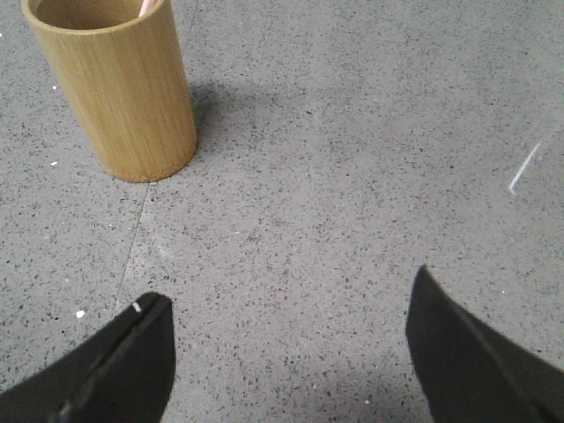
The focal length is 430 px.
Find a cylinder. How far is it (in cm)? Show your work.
Location: (115, 59)
Edges: (65, 95), (183, 70)
Apparent size = √((183 − 65)² + (95 − 70)²) = 121 px
Physical size ≈ 7.5 cm
Distance from the camera = focal length × physical size ÷ apparent size = 430 × 7.5 ÷ 121 = 26.7 cm
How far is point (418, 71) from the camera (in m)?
0.416
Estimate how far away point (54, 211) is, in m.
0.324
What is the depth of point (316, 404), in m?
0.249
